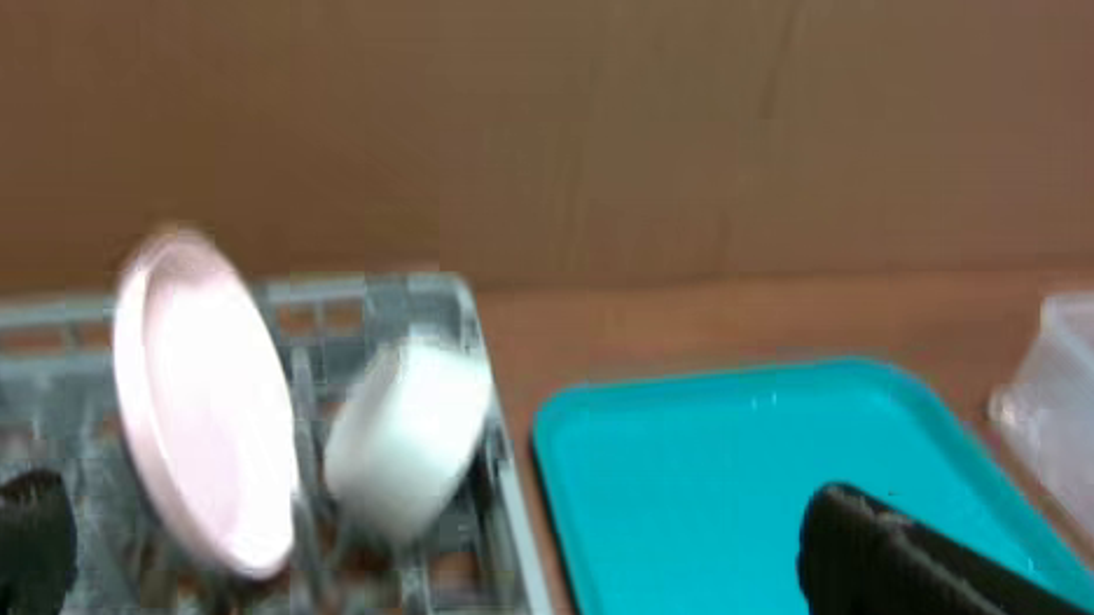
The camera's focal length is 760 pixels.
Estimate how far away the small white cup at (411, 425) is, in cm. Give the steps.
Physical size ≈ 10.5 cm
Opposite edges: (361, 519), (454, 346)
Size in the image = √((454 - 361)² + (519 - 346)²) = 196 px
Depth = focal length × physical size / size in the image = 760 × 10.5 / 196 = 40.7 cm
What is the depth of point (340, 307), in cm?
52.9
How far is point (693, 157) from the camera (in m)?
0.607
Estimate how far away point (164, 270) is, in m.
0.422
